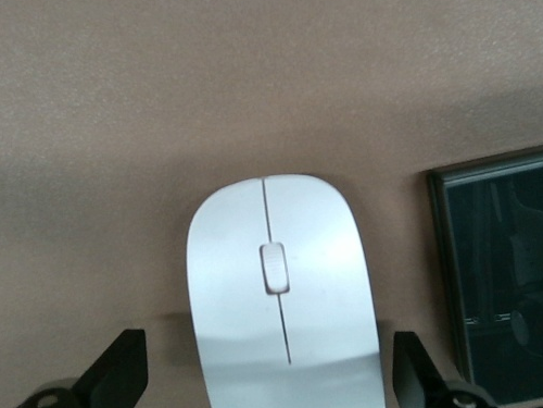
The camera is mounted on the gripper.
> Which one is deeper in the image, the spot at [387, 314] or the mouse at [280, 303]? Reply in plain English.
Given the mouse at [280, 303] and the spot at [387, 314], the farther one from the lens is the spot at [387, 314].
> The spot at [180, 68] is how far from the camera? Reply in plain English.
The spot at [180, 68] appears at a camera distance of 13.8 centimetres.
> Check: the spot at [247, 282] nearer than 20 centimetres to camera?
yes
> What's the distance from my viewpoint to the spot at [446, 181]? Reply in plain English.
The range from the camera to the spot at [446, 181] is 12.8 centimetres.
> Estimate the real-world distance between the mouse at [280, 303] and the spot at [247, 282]. Reply in plain English.
The actual distance between the mouse at [280, 303] and the spot at [247, 282] is close to 1.2 centimetres.
> Give me the range from the camera to the spot at [295, 406]. Reply in plain English.
From where the picture was taken, the spot at [295, 406] is about 13.2 centimetres away.
> need distance the spot at [180, 68] to the spot at [472, 375]
Reply in plain English.
In the real scene, the spot at [180, 68] and the spot at [472, 375] are separated by 14.2 centimetres, point to point.
> What's the z-distance of the spot at [105, 145] from the camera? Reply in plain English.
From the viewpoint of this photo, the spot at [105, 145] is 14.4 centimetres away.
